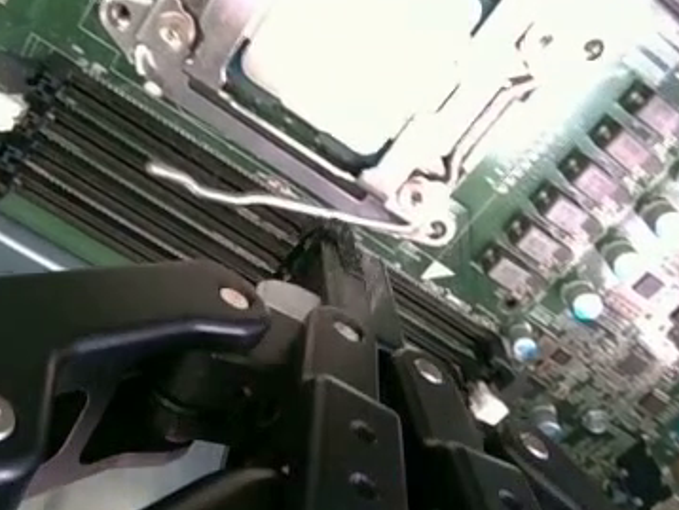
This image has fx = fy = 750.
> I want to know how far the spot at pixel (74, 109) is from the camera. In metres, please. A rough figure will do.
0.19 metres.
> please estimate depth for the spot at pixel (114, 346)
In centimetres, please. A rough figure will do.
9 centimetres.
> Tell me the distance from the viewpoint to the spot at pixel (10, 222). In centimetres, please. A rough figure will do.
20 centimetres.
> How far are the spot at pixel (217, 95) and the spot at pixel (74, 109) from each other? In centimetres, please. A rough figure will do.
4 centimetres.
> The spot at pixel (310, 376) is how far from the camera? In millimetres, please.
104 millimetres.
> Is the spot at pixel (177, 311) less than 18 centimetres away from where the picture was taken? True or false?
True.
